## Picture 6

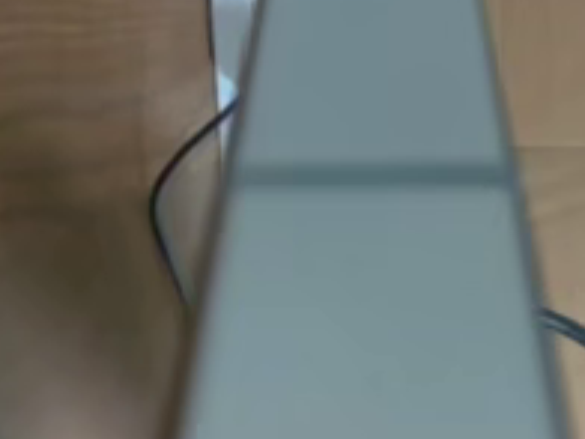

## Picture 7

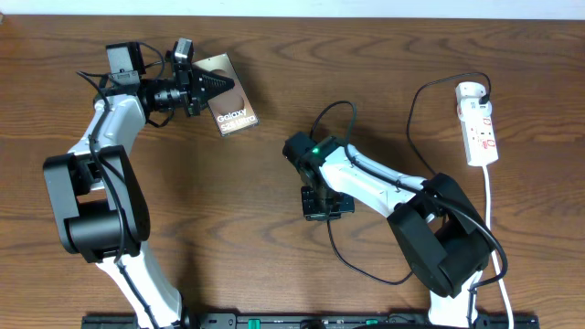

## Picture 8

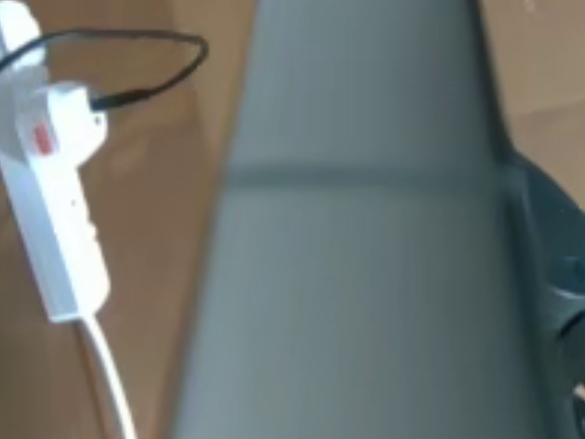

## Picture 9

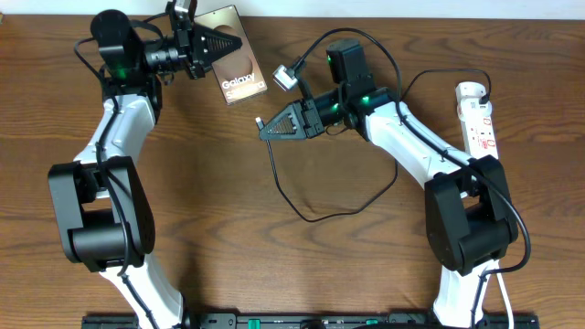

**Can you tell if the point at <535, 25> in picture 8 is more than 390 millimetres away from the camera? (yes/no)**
yes

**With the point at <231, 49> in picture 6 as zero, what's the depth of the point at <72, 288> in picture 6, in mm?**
-182

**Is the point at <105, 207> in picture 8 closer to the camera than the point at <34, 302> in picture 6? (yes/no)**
no

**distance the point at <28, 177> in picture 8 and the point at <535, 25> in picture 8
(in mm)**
543

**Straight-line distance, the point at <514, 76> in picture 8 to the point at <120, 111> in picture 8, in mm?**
390

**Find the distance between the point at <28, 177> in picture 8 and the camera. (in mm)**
625

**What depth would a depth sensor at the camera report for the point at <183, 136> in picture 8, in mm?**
993

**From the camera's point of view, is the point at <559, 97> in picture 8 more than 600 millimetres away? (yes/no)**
yes

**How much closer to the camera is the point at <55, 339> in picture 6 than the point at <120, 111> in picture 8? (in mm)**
418

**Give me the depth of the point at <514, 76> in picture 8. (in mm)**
961

